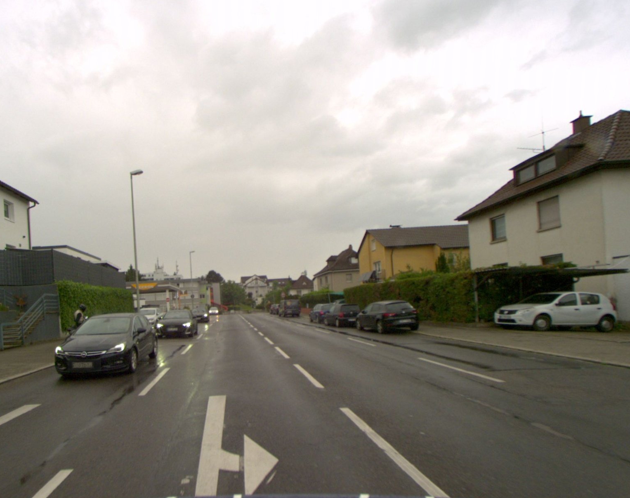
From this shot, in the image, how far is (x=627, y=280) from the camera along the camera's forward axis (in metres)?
18.4

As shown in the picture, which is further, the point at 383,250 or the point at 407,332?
the point at 383,250

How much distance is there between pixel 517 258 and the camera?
23.9 metres

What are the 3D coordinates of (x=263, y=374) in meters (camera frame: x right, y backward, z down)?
(-1.26, -8.47, 2.96)

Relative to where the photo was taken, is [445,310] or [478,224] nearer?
[445,310]

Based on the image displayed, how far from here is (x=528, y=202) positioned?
2329 cm

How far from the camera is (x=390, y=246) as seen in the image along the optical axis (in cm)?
4254

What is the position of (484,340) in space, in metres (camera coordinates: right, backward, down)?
(5.63, -14.16, 3.29)

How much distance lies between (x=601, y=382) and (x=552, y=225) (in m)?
15.7

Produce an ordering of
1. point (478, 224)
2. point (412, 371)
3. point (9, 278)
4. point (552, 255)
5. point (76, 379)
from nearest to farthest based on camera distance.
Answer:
point (76, 379)
point (412, 371)
point (9, 278)
point (552, 255)
point (478, 224)

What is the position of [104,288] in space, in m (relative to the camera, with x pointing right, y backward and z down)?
(-14.34, -23.05, 2.53)

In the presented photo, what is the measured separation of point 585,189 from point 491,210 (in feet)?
18.2

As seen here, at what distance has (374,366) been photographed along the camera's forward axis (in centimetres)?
972

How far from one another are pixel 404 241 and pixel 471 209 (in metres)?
15.9

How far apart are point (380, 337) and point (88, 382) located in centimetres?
1244

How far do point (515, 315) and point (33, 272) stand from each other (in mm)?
22173

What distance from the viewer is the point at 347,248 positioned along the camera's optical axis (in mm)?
66664

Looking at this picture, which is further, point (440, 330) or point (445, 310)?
point (445, 310)

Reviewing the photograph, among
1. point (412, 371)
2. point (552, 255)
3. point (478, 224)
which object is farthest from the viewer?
point (478, 224)

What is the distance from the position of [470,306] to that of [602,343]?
5.63 metres

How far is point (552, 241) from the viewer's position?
71.1 ft

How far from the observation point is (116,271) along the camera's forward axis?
27.8 metres

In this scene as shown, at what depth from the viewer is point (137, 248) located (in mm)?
22489
